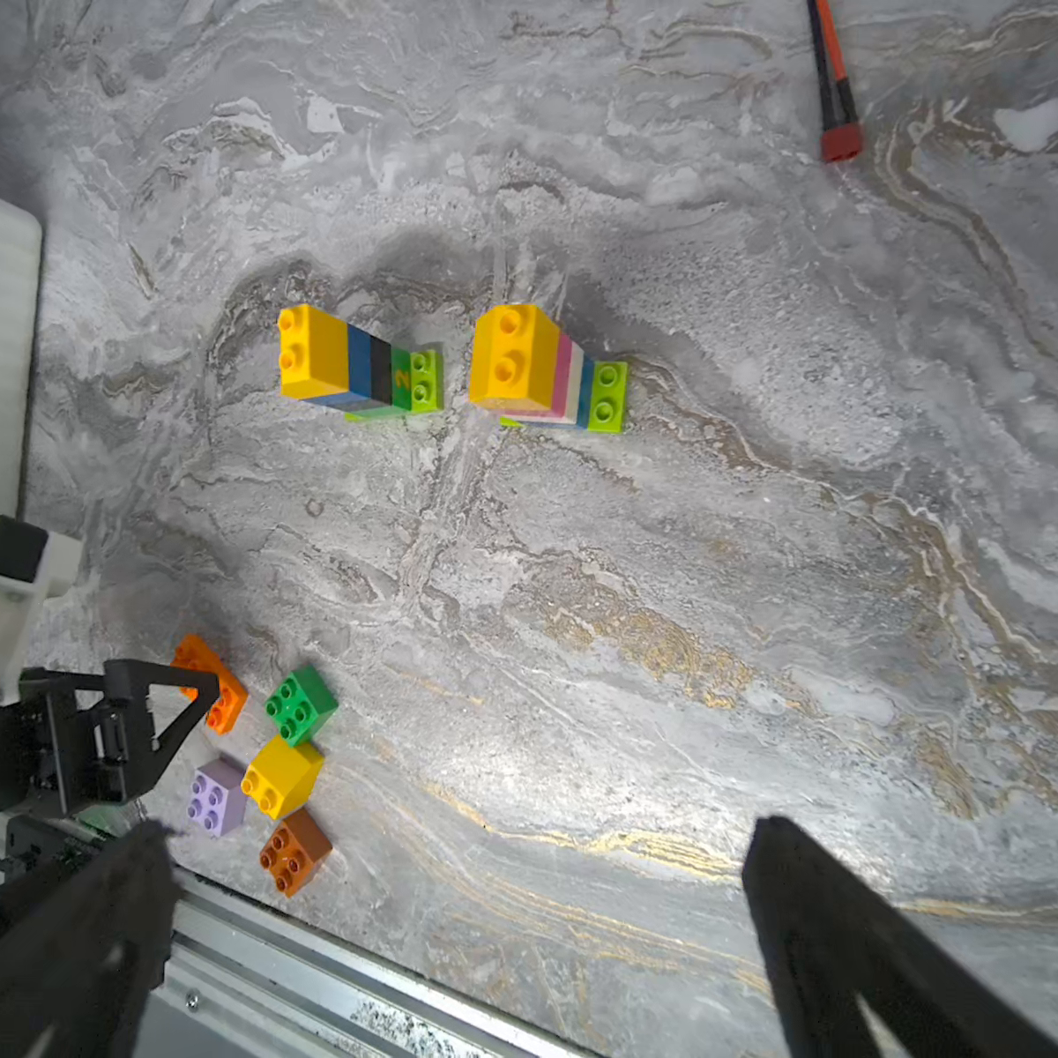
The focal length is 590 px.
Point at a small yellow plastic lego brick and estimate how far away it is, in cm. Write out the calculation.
Pixel: (279, 777)
Endpoints: (258, 755), (308, 795)
Span in the image = sqrt((308 - 258)^2 + (795 - 755)^2) = 64 px
Physical span ≈ 3.9 cm
Distance from the camera = focal length * physical span / span in the image = 590 * 3.9 / 64 = 36.0 cm
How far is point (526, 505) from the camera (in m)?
0.317
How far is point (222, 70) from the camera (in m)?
0.423
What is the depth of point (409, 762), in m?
0.347
